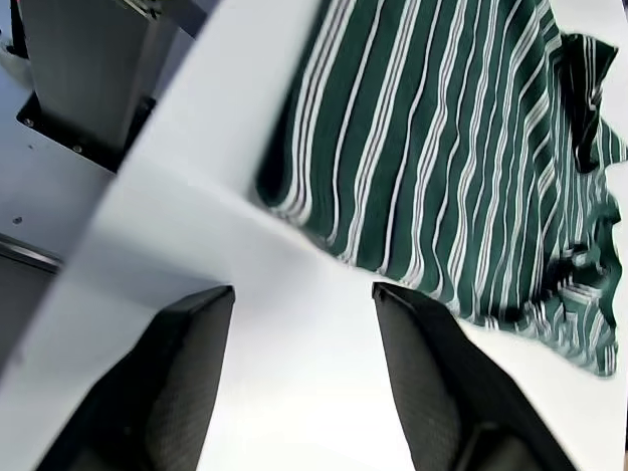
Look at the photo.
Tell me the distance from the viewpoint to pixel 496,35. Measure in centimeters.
Pixel 496,35 sits about 23.0cm away.

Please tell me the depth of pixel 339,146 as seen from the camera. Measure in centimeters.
Estimated at 12.5cm.

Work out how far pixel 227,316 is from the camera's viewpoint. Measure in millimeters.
It's 79mm away.

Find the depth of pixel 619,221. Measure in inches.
15.2in from the camera.

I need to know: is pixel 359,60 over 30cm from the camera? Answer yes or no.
No.

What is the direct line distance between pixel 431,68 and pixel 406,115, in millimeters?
40mm

